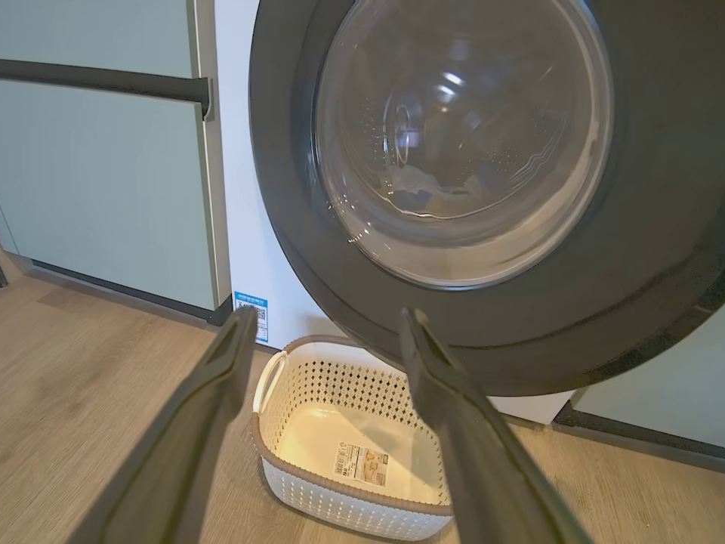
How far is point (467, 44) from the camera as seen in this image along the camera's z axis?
1.312 feet

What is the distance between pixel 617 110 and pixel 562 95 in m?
0.056

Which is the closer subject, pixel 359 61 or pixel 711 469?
pixel 359 61

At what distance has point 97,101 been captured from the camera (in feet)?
1.676

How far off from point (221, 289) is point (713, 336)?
0.755 metres

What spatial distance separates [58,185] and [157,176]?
24.1 centimetres

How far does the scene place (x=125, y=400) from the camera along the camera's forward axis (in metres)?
0.636

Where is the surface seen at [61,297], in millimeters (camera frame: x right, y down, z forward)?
(-740, 64, 837)

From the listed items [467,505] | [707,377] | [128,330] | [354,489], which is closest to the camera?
[467,505]

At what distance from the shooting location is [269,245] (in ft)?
1.935

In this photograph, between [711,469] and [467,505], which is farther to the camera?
[711,469]

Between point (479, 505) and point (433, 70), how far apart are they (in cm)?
45.3

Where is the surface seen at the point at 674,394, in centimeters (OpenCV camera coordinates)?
(46.5, 18.3, 58.2)

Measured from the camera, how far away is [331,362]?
2.030ft

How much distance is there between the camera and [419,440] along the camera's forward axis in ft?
2.074

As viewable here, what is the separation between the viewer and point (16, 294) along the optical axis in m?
0.829

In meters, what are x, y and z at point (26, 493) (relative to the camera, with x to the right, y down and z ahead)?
(-0.497, 0.330, 0.490)

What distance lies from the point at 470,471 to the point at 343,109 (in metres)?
0.466

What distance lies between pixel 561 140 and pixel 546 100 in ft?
0.158

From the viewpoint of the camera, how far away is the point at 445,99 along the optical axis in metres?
0.438

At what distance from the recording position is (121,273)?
718 mm

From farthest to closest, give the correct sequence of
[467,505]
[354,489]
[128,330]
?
1. [128,330]
2. [354,489]
3. [467,505]
